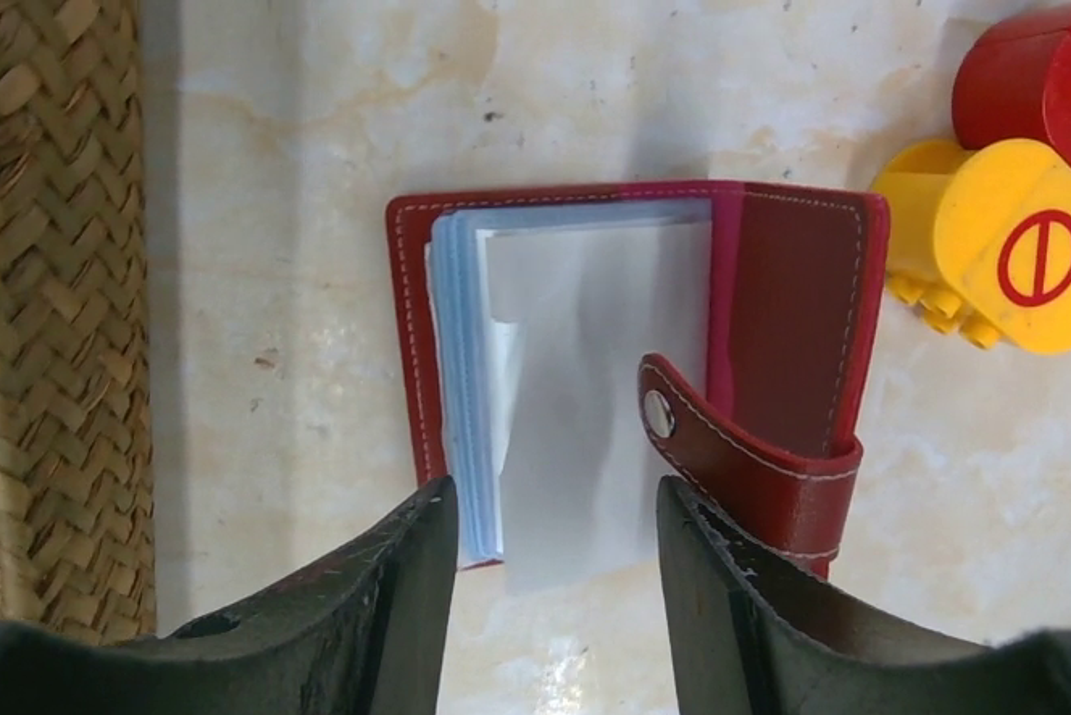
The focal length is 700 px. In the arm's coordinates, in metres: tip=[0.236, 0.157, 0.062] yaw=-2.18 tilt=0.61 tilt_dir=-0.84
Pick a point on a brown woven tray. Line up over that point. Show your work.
Brown woven tray: at (21, 475)
Going straight down, the gripper lands at: (543, 448)
Gap right in the image ≈ -0.098 m
Gap up in the image ≈ 0.012 m (measured parallel to the ground, though from here the point appears below the landing spot)
Image right, in the arm's axes = (cos(yaw), sin(yaw)) = (cos(-2.18), sin(-2.18)) = (-0.572, -0.820)
Image up, in the arm's axes = (-sin(yaw), cos(yaw)) = (0.820, -0.572)
Move = gap right × image right + gap up × image up = -0.098 × (-0.572, -0.820) + 0.012 × (0.820, -0.572) = (0.066, 0.073) m
Target = tip + move = (0.236, 0.157) + (0.066, 0.073) = (0.302, 0.230) m
Distance to move = √(0.066² + 0.073²) = 0.098 m
Lined up before the move (within 0.02 m)? 0.098 ≥ 0.02, so no
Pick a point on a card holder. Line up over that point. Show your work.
Card holder: at (773, 399)
Going straight down, the gripper lands at: (543, 448)
Gap right in the image ≈ 0.047 m
Gap up in the image ≈ 0.017 m
Image right, in the arm's axes = (cos(yaw), sin(yaw)) = (cos(-2.18), sin(-2.18)) = (-0.572, -0.820)
Image up, in the arm's axes = (-sin(yaw), cos(yaw)) = (0.820, -0.572)
Move = gap right × image right + gap up × image up = 0.047 × (-0.572, -0.820) + 0.017 × (0.820, -0.572) = (-0.013, -0.048) m
Target = tip + move = (0.236, 0.157) + (-0.013, -0.048) = (0.223, 0.109) m
Distance to move = √((-0.013)² + (-0.048)²) = 0.050 m
Lined up before the move (within 0.02 m)? 0.050 ≥ 0.02, so no
